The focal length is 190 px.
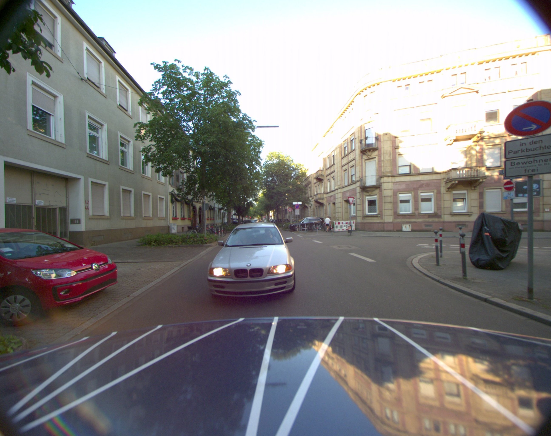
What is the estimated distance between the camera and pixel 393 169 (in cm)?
1762

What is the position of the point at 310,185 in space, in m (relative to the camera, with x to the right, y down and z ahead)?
(6.50, -6.55, 37.25)

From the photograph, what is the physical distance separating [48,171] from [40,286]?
9185 mm

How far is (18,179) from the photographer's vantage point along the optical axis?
8.13m

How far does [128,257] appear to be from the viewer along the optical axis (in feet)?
28.8

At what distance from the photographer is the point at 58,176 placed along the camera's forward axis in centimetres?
910

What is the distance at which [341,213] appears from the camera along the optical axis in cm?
2400

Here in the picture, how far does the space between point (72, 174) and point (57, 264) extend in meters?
9.42

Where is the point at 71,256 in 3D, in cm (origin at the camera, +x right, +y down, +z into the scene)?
(-442, 77, 416)

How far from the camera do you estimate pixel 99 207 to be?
1168 centimetres

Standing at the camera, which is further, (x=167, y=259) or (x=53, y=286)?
(x=167, y=259)

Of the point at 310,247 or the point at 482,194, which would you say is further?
the point at 482,194

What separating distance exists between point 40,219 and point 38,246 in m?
7.66

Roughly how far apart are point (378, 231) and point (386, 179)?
16.0 feet

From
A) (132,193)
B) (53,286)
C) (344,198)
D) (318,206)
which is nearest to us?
(53,286)

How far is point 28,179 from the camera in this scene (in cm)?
848

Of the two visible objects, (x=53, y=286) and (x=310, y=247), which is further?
(x=310, y=247)

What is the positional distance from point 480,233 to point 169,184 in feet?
76.7

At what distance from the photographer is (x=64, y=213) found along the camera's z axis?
10206 millimetres

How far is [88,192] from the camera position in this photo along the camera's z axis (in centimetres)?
1076

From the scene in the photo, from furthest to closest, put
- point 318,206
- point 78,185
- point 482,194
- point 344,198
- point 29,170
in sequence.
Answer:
point 318,206 → point 344,198 → point 482,194 → point 78,185 → point 29,170

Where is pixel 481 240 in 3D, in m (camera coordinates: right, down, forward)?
(5.73, 0.58, 5.41)

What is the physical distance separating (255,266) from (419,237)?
16.4m
